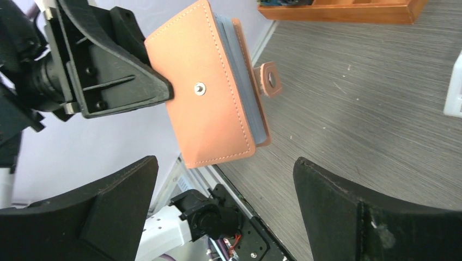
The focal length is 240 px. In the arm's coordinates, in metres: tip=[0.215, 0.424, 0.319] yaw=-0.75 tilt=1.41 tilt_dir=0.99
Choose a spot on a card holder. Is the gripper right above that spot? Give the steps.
Card holder: pixel (189, 58)
Where the gripper would land: (234, 165)
Gap right in the image ≈ -0.001 m
Gap up in the image ≈ 0.066 m
Image right, in the arm's axes = (cos(yaw), sin(yaw)) = (cos(-0.75), sin(-0.75)) = (0.732, -0.682)
Image up, in the arm's axes = (-sin(yaw), cos(yaw)) = (0.682, 0.732)
Move = gap right × image right + gap up × image up = -0.001 × (0.732, -0.682) + 0.066 × (0.682, 0.732) = (0.044, 0.049) m
Target = tip + move = (0.215, 0.424) + (0.044, 0.049) = (0.259, 0.473) m
Distance to move = √(0.044² + 0.049²) = 0.066 m
Lined up (within 0.02 m)? 0.066 ≥ 0.02, so no
